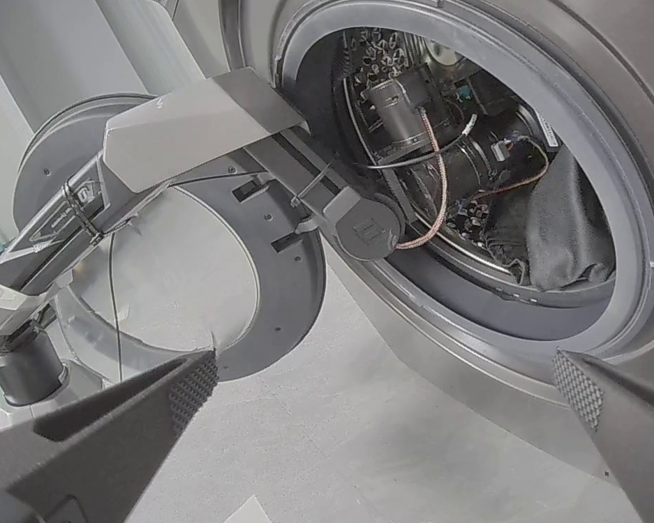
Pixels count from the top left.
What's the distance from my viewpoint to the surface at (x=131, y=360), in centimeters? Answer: 54.0 cm
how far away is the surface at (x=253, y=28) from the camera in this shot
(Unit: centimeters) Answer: 25.4 cm
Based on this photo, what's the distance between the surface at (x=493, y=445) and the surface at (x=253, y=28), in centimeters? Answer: 63.8 cm
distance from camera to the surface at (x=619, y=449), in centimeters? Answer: 6.6 cm
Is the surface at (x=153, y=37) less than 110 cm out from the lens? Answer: No
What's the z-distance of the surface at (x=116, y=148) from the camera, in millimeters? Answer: 242 mm
